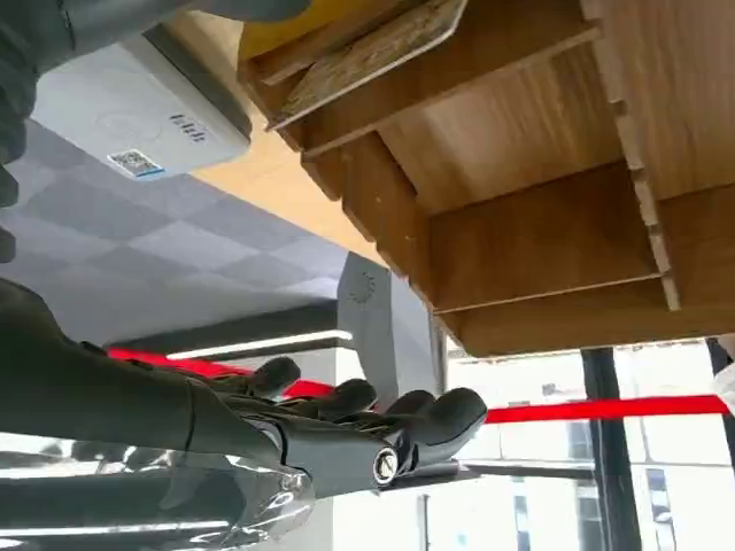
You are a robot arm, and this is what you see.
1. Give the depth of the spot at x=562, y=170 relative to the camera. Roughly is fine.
around 22 centimeters
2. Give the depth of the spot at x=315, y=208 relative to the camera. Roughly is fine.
around 41 centimeters
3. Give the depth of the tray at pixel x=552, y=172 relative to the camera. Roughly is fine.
around 22 centimeters
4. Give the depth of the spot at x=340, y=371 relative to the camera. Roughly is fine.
around 340 centimeters
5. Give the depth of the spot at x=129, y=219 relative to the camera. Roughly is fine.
around 218 centimeters
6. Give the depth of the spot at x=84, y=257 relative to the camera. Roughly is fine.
around 259 centimeters
